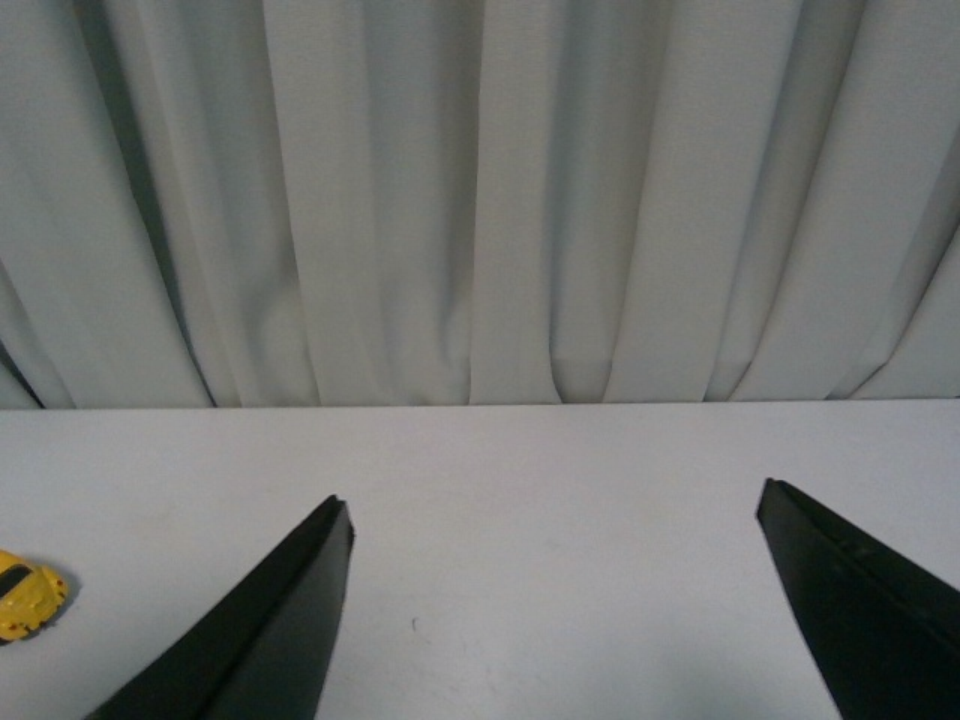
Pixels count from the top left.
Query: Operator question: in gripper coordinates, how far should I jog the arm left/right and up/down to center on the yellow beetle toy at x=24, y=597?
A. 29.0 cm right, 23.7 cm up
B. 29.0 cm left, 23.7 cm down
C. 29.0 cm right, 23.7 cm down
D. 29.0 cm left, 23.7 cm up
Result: B
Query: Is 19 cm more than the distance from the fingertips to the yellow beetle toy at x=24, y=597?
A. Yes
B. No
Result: B
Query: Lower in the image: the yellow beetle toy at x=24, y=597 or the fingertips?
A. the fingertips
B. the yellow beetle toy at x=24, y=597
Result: B
